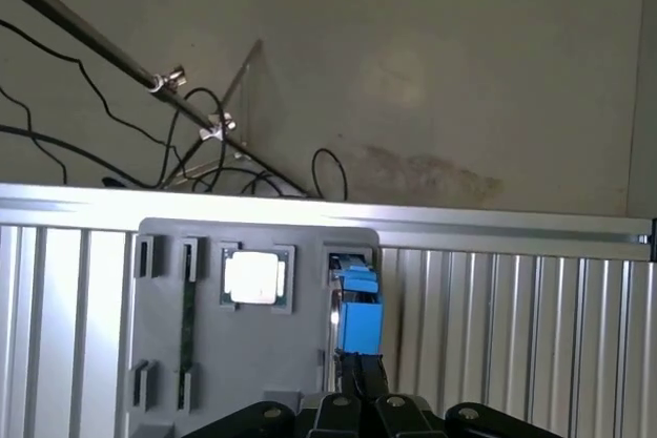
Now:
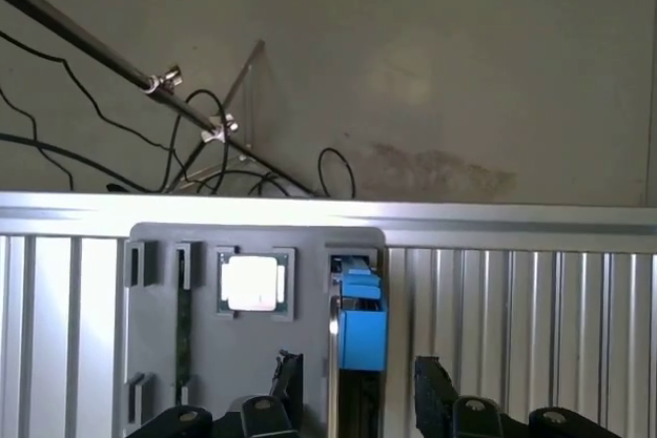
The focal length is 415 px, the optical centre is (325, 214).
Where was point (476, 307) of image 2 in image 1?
[461, 305]
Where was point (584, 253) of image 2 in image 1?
[562, 258]
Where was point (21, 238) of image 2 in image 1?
[33, 229]
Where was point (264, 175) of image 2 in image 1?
[258, 174]
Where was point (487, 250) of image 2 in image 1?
[473, 252]
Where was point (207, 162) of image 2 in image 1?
[204, 159]
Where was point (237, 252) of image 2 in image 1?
[240, 248]
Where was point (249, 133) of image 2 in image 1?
[245, 132]
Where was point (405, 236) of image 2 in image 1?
[397, 238]
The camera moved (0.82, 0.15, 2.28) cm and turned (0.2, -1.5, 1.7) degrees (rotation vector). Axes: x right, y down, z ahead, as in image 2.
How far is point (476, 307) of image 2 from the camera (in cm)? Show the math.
Match in image 1: (461, 305)
Lens distortion: small
Corrected for the turn = (461, 305) rotated by (-0.2, 1.5, -1.7) degrees = (476, 303)
Parallax in y = 303 − 307 = -4 px, too small to triangulate
Depth ≈ 34.0 cm
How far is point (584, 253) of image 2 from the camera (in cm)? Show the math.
Match in image 1: (562, 258)
Lens distortion: small
Corrected for the turn = (562, 258) rotated by (-0.2, 1.5, -1.7) degrees = (578, 253)
Parallax in x = 578 − 584 = -6 px, too small to triangulate
Depth ≈ 33.9 cm
